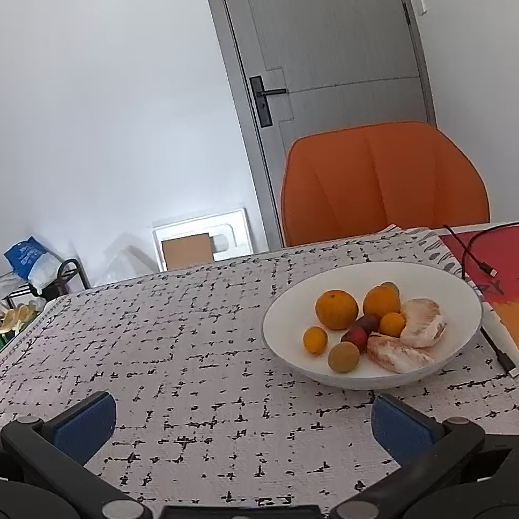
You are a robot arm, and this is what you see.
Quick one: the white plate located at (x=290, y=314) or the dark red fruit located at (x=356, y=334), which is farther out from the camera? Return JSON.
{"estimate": "white plate"}
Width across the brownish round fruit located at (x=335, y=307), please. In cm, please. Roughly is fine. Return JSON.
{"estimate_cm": 4}
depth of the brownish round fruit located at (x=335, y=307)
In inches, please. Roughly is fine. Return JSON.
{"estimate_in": 15}
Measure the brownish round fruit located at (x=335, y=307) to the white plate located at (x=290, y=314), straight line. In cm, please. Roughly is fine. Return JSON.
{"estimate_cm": 5}
